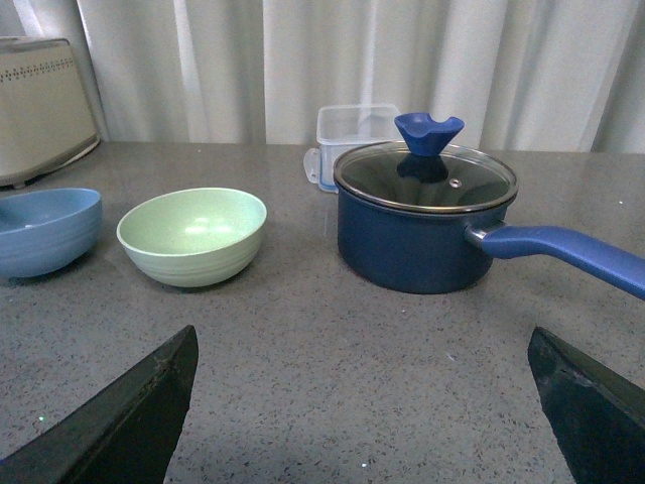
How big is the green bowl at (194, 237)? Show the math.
Real size ≈ 12.5 cm
Edge pixels: (117, 237), (262, 237)
Size in the image = 262 - 117 = 145 px
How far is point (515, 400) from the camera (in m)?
0.268
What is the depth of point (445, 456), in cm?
23.5
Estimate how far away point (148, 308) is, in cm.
35.2
